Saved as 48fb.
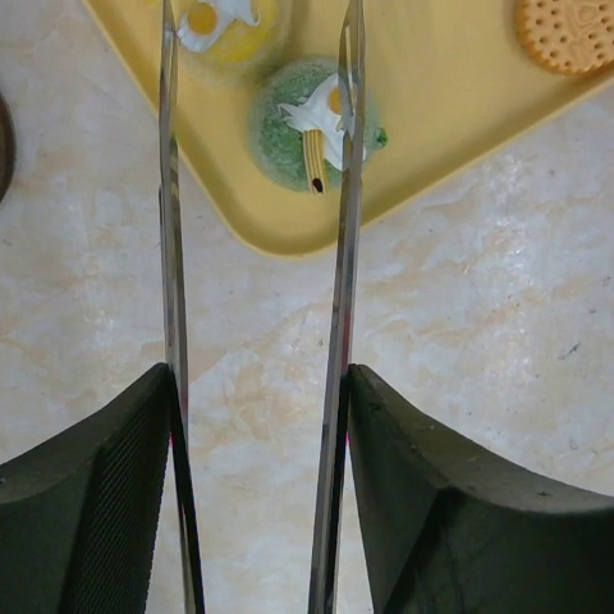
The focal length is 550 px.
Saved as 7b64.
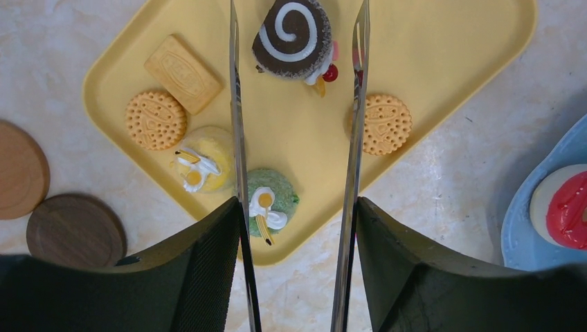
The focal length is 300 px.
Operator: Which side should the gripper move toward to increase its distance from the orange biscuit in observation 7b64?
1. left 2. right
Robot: 2. right
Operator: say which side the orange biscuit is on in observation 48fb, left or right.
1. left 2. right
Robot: 2. right
